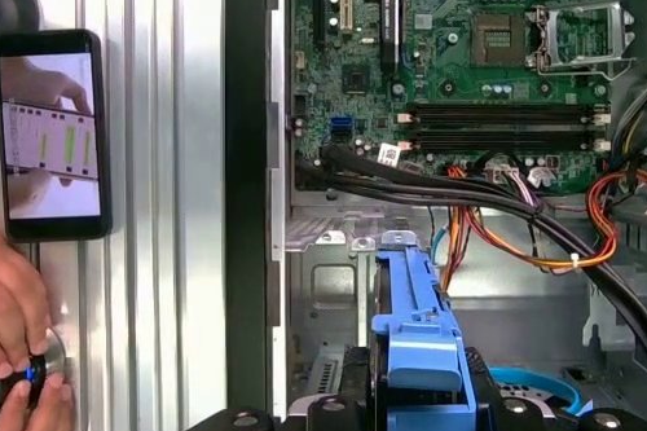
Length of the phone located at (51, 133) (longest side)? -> Somewhere around 166 millimetres.
